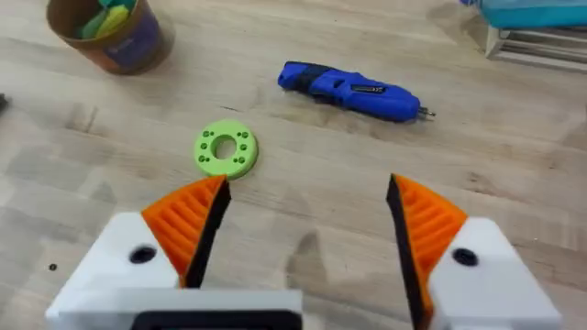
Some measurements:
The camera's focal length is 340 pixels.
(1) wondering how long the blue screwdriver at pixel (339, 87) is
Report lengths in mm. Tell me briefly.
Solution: Somewhere around 229 mm.
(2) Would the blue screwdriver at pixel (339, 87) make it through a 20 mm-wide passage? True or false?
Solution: false
